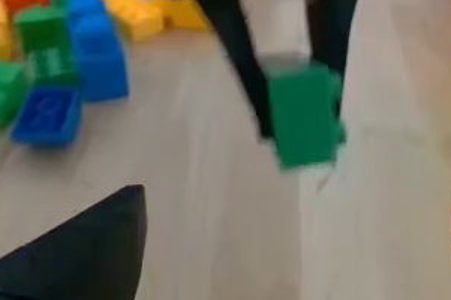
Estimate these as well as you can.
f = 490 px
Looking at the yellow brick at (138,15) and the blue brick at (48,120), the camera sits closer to the blue brick.
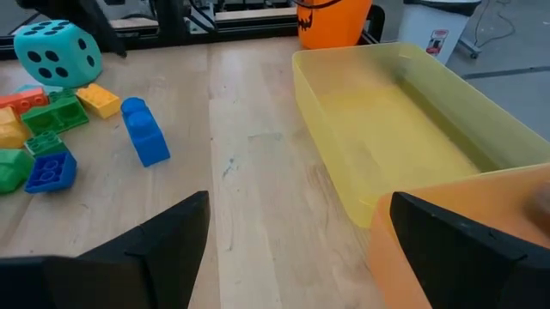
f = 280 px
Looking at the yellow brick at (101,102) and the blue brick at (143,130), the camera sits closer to the blue brick.
